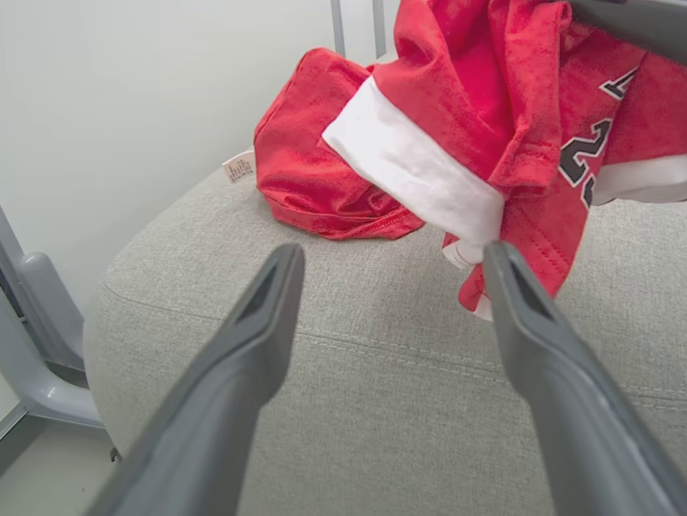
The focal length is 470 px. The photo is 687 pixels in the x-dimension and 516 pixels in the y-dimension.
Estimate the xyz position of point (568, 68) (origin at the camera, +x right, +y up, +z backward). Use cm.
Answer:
(8.9, 7.5, -17.1)

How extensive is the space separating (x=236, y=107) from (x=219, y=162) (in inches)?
5.16

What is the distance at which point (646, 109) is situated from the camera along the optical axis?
0.169 meters

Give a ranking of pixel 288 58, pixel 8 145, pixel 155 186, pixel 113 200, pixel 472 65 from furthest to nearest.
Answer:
1. pixel 288 58
2. pixel 155 186
3. pixel 113 200
4. pixel 8 145
5. pixel 472 65

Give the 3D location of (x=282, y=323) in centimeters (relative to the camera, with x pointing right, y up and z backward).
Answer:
(-1.1, -1.2, -9.3)

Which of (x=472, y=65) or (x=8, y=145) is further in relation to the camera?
(x=8, y=145)

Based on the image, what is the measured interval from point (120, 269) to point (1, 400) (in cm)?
36.9

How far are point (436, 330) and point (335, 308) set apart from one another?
0.072 m

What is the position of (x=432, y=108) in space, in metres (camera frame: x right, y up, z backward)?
(0.036, 0.059, -0.181)

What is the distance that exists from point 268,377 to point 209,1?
984mm

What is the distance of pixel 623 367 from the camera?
259 millimetres

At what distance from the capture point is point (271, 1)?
3.532ft

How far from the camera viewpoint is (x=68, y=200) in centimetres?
70.3

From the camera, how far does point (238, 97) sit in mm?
1027

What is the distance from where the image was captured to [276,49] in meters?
1.131

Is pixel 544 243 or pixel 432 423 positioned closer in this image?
pixel 544 243

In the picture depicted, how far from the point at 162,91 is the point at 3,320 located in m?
0.423

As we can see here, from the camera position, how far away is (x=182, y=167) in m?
0.906

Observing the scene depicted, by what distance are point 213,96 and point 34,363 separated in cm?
55.3

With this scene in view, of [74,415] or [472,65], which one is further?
[74,415]

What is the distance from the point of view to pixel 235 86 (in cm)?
100.8

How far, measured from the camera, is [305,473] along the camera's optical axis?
1.178ft

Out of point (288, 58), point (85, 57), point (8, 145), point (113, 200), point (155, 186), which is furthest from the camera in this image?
point (288, 58)
